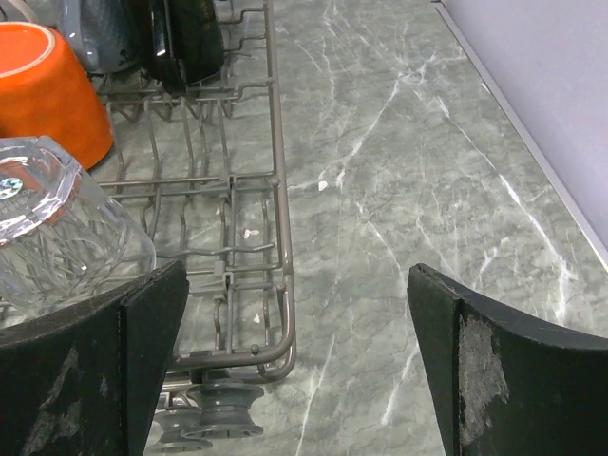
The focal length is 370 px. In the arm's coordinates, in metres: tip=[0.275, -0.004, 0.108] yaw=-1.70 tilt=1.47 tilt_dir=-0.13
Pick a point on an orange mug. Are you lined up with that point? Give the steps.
Orange mug: pixel (49, 99)
Spot straight below the gripper: (304, 344)
Offset right in the image ≈ -0.176 m
Offset up in the image ≈ 0.144 m
Image right, in the arm's axes = (cos(yaw), sin(yaw)) = (cos(-1.70), sin(-1.70)) = (-0.129, -0.992)
Image up, in the arm's axes = (-sin(yaw), cos(yaw)) = (0.992, -0.129)
Move = offset right * image right + offset up * image up = -0.176 * (-0.129, -0.992) + 0.144 * (0.992, -0.129) = (0.166, 0.156) m
Target = tip + move = (0.275, -0.004) + (0.166, 0.156) = (0.441, 0.152) m
Length of the move = sqrt(0.166^2 + 0.156^2) = 0.228 m
Lined up (within 0.02 m)? 0.228 >= 0.02, so no
